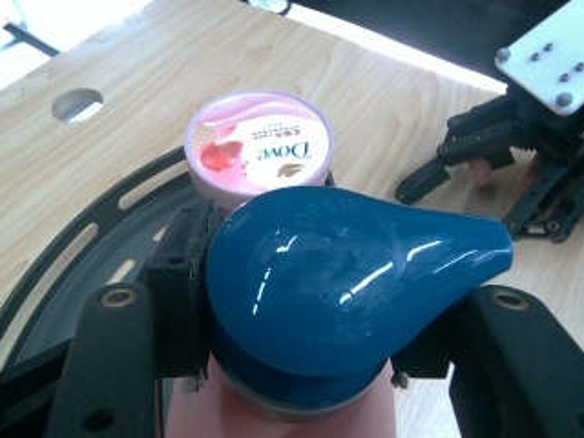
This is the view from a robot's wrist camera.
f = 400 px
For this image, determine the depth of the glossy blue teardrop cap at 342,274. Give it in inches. Approx. 2.9in
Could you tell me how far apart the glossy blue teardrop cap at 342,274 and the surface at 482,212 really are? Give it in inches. Approx. 11.3in
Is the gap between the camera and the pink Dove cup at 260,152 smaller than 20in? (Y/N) Y
